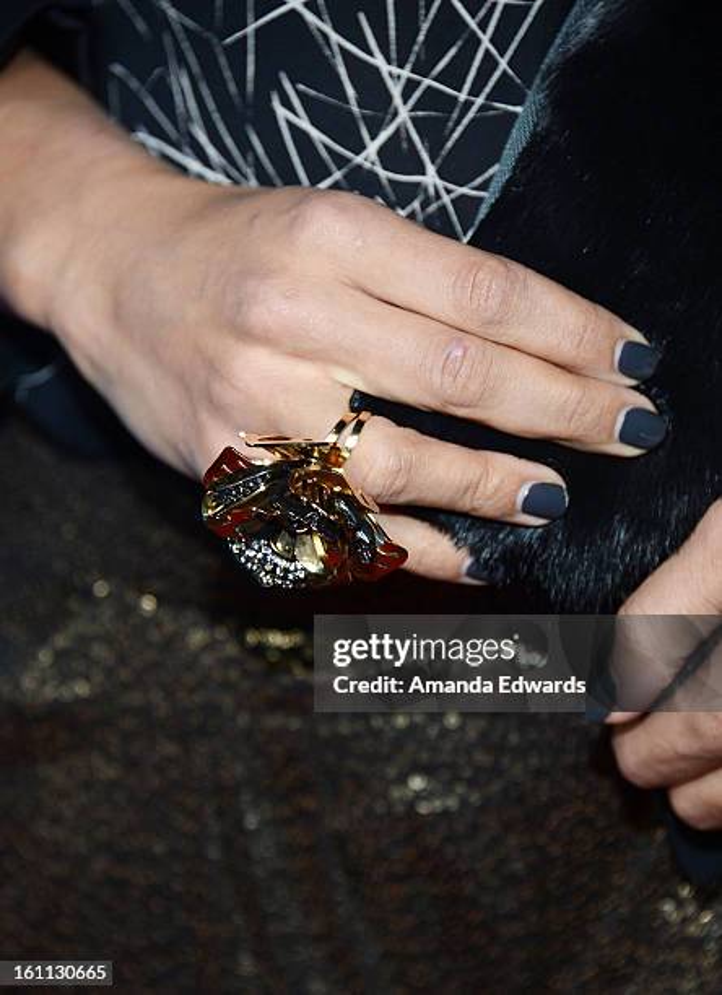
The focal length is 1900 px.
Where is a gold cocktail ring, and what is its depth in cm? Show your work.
Position in the image: (298, 511)
Edges: (210, 467), (402, 563)
Size in the image = √((402 − 210)² + (563 − 467)²) = 215 px
Physical size ≈ 4.7 cm
Distance = focal length × physical size ÷ size in the image = 1900 × 4.7 ÷ 215 = 41.5 cm
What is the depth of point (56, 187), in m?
0.472
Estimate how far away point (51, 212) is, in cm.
47.1
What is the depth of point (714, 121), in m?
0.398
